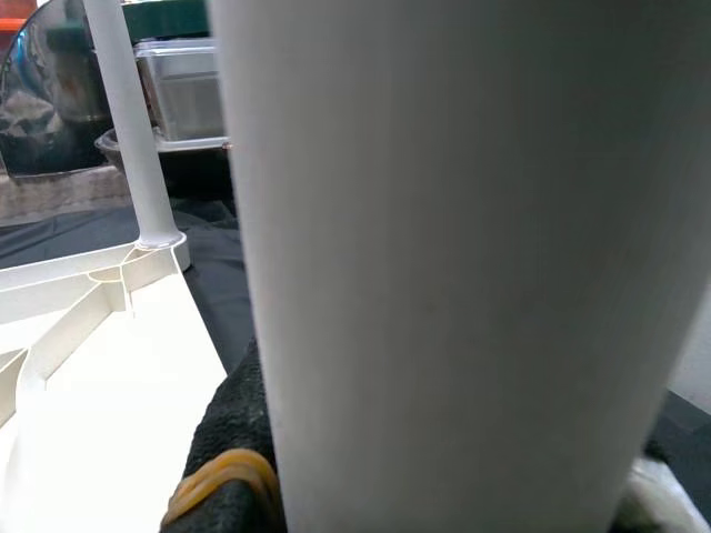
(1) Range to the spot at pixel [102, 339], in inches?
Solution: Around 14.4 inches.
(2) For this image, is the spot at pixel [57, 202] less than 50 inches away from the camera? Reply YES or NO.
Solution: YES.
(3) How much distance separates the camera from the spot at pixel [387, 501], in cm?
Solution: Around 5.7 centimeters.
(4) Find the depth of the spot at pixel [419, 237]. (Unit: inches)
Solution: Around 1.7 inches.
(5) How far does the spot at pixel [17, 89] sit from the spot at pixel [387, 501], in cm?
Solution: Around 111.0 centimeters.
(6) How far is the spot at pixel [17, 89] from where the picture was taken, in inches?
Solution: Around 34.0 inches.
